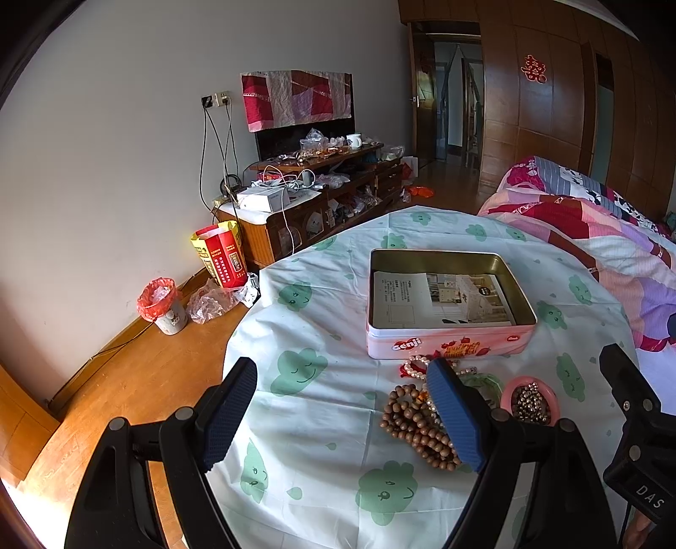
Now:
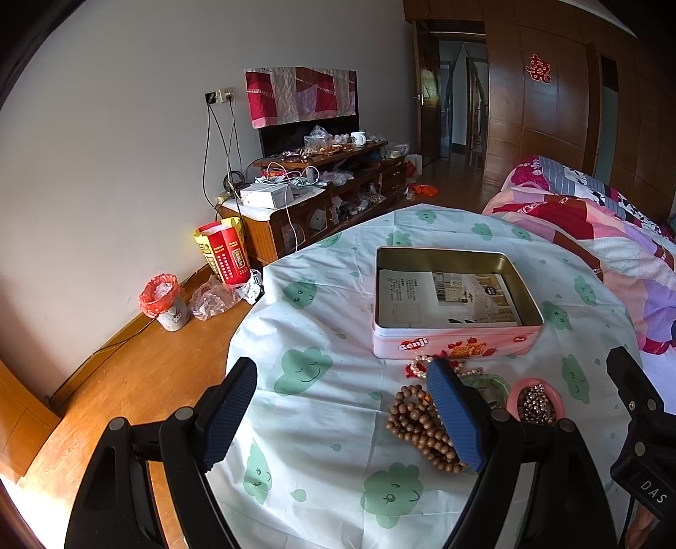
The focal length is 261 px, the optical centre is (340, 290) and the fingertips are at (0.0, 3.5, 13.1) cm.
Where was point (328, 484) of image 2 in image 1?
[324, 482]
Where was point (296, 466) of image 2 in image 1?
[293, 465]
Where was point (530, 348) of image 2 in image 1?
[523, 347]
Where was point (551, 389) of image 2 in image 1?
[546, 387]
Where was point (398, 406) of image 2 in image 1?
[392, 405]
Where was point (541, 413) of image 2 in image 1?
[535, 411]
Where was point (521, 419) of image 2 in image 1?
[516, 417]
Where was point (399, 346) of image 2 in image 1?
[392, 346]
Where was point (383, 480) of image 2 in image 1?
[378, 478]
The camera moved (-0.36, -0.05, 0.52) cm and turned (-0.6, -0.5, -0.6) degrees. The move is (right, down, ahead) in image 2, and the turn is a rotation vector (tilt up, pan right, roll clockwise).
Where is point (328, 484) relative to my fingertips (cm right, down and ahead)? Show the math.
In image 1: (324, 482)
Lens distortion: too large to triangulate
Depth ~ 15.8 cm
Right of the camera ~ -0.9 cm
Down from the camera ~ 14.7 cm
From the fingertips = (right, down, depth) - fingertips = (-0.9, 14.7, 15.8) - (0.0, 3.5, 13.1) = (-0.9, 11.2, 2.7) cm
Between the fingers? no
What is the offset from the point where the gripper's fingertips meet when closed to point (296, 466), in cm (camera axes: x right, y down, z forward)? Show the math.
In image 1: (293, 465)
Lens distortion: too large to triangulate
Depth ~ 17.2 cm
Right of the camera ~ -3.5 cm
Down from the camera ~ 14.1 cm
From the fingertips = (right, down, depth) - fingertips = (-3.5, 14.1, 17.2) - (0.0, 3.5, 13.1) = (-3.5, 10.6, 4.1) cm
Between the fingers? no
